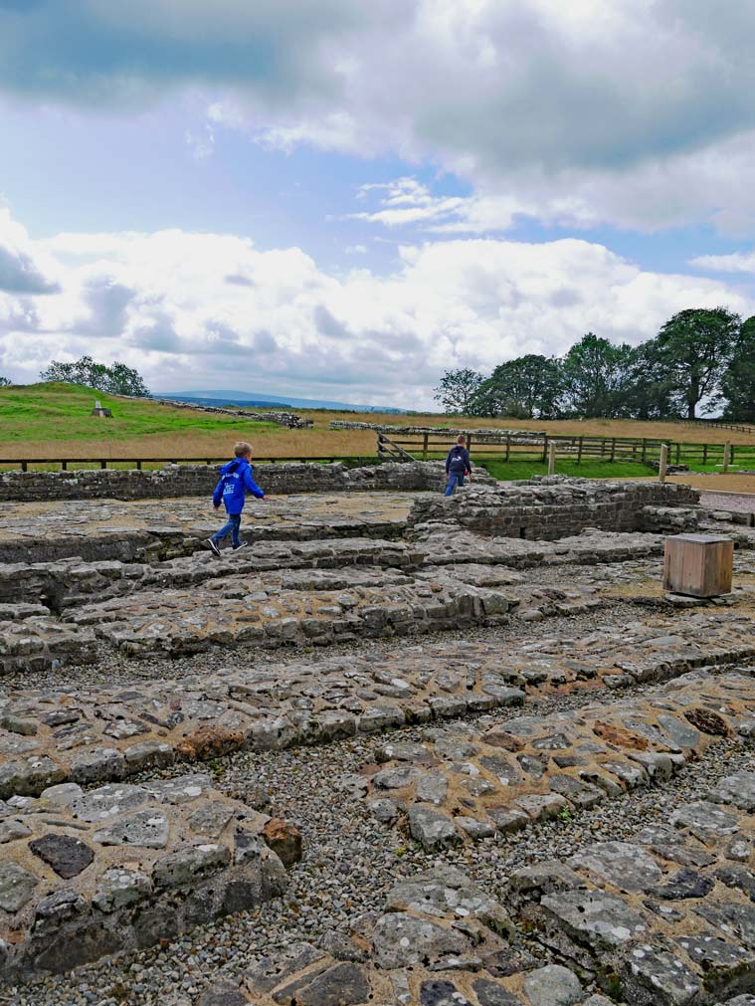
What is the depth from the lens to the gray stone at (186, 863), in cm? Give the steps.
Opposite edges: (152, 880), (229, 849)
Real size parallel to the image plane ≈ 38.9 cm
Size in pixels = √((229 - 152)² + (880 - 849)²) = 83 px
Focal length ≈ 660 px
Distance = focal length × real size / size in pixels = 660 × 38.9 / 83 = 309.3 cm
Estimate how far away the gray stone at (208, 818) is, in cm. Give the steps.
Opposite edges: (188, 819), (232, 818)
Real size parallel to the image plane ≈ 22.6 cm
Size in pixels = √((232 - 188)² + (819 - 818)²) = 44 px
Distance = focal length × real size / size in pixels = 660 × 22.6 / 44 = 339.0 cm
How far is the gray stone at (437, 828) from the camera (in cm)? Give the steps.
Opposite edges: (408, 826), (456, 826)
Real size parallel to the image plane ≈ 27.1 cm
Size in pixels = 456 - 408 = 48 px
Distance = focal length × real size / size in pixels = 660 × 27.1 / 48 = 372.6 cm
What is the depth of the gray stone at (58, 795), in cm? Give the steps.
Opposite edges: (41, 801), (81, 788)
Real size parallel to the image plane ≈ 23.5 cm
Size in pixels = √((81 - 41)² + (801 - 788)²) = 42 px
Distance = focal length × real size / size in pixels = 660 × 23.5 / 42 = 369.3 cm
